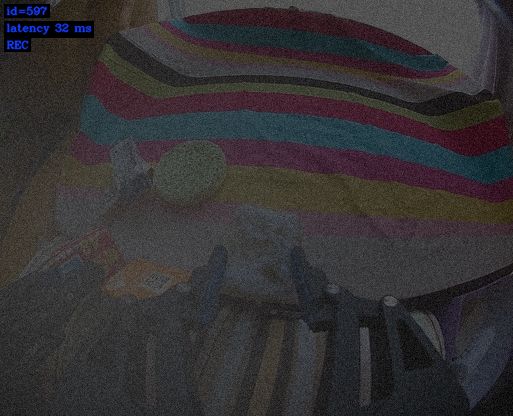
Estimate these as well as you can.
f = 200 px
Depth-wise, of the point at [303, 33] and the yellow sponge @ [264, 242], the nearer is the yellow sponge @ [264, 242].
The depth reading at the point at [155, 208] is 180 millimetres.
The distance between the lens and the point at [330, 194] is 181 millimetres.
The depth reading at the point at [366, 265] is 143 millimetres.
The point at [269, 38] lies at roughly 395 millimetres from the camera.
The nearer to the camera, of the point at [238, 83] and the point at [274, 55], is the point at [238, 83].
